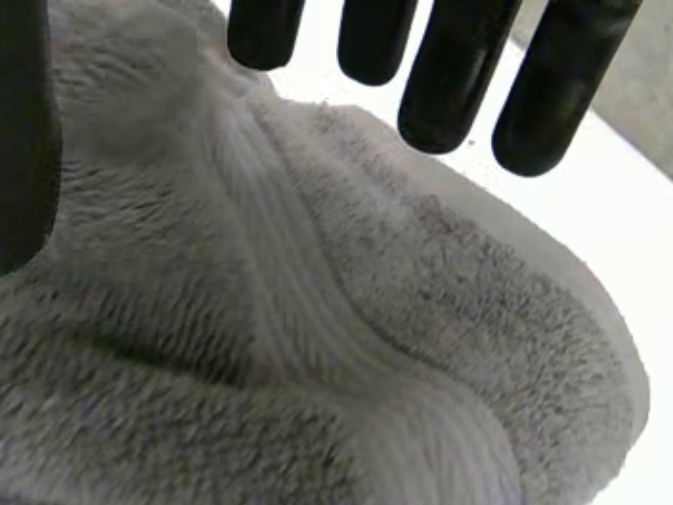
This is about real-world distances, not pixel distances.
The estimated distance from the spot at pixel (589, 205) to the spot at pixel (656, 205) is 9 centimetres.
Measured point to point, the spot at pixel (647, 178) and the spot at pixel (490, 175) are 20 centimetres apart.
Along the camera's viewing axis, the spot at pixel (656, 205) is 57 centimetres out.
Measured from the camera, the spot at pixel (490, 175) is 47 centimetres away.
The photo places the spot at pixel (647, 178) at a depth of 60 centimetres.
The scene depth at the spot at pixel (574, 175) is 53 centimetres.
